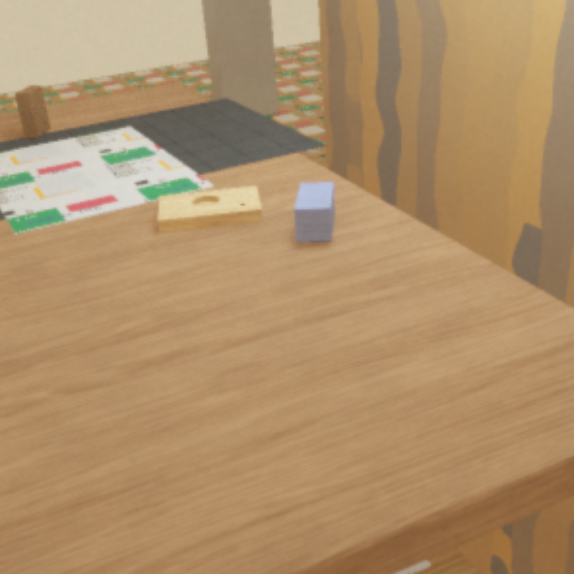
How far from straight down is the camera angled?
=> 63°
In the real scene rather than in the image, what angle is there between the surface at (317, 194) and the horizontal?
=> 0°
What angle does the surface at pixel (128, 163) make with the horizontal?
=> 0°
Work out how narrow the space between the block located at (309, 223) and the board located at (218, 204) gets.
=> 4 cm
